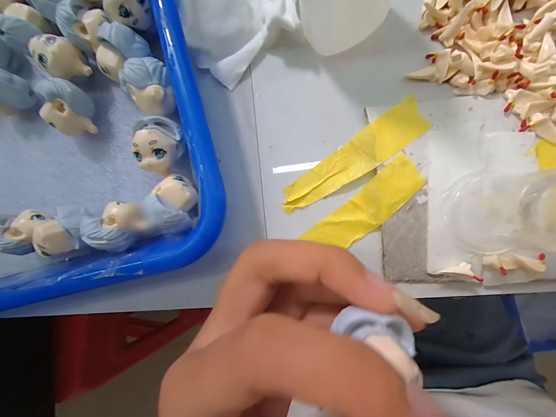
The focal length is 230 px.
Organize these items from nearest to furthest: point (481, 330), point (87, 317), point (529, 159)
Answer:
1. point (529, 159)
2. point (481, 330)
3. point (87, 317)

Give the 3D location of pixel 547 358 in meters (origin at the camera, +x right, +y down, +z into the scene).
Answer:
(0.297, 0.165, 0.257)

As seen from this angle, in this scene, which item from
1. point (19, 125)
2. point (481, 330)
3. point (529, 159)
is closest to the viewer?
point (529, 159)

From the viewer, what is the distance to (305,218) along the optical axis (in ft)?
0.42

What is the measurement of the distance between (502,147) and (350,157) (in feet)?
0.22

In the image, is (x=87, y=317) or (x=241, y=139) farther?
(x=87, y=317)

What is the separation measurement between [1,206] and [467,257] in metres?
0.26

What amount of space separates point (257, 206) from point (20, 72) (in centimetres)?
17.1

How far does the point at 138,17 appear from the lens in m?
0.12

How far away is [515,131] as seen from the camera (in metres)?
0.11

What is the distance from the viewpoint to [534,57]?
4.28 inches

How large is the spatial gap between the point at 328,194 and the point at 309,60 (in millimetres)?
76

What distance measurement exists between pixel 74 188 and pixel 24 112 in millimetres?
54

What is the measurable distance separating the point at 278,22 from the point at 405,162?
0.310 feet

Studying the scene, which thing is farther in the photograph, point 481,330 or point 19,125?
point 481,330

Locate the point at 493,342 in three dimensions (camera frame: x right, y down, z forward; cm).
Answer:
(21.8, 13.5, 23.5)

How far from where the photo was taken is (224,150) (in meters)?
0.13

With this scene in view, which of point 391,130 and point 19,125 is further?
point 19,125

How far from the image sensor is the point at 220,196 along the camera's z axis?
0.11 m

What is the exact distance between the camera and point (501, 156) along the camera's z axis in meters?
0.11

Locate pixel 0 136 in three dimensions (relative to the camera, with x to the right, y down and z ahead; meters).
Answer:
(-0.168, -0.043, 0.141)

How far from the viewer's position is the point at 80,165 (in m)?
0.14

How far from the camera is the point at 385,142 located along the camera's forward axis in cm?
11.9
